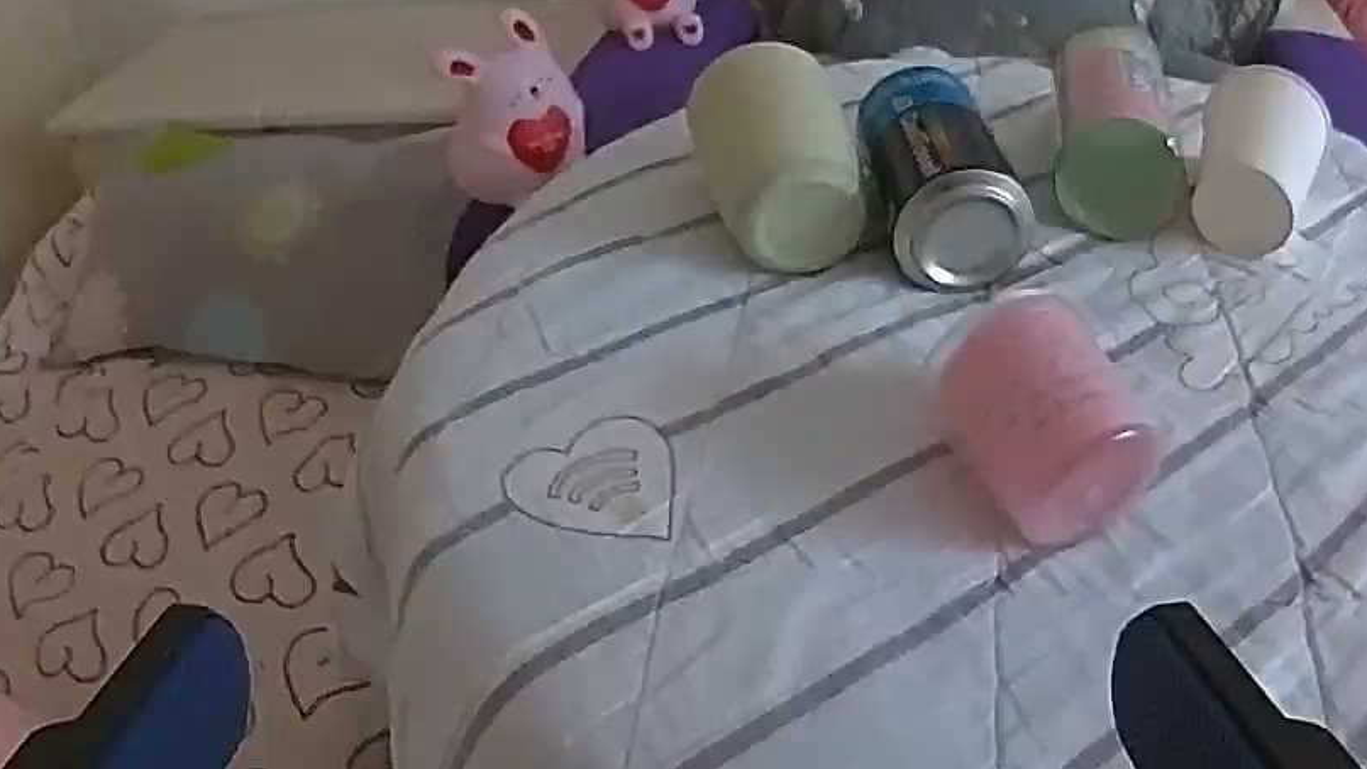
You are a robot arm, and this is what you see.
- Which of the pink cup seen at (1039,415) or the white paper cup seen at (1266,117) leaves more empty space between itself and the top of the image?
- the pink cup
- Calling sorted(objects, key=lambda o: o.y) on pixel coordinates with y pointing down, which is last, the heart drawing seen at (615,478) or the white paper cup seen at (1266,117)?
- the heart drawing
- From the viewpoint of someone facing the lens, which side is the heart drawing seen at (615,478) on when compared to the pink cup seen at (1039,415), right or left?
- right
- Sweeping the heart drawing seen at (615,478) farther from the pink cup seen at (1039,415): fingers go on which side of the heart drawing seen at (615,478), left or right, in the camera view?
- right
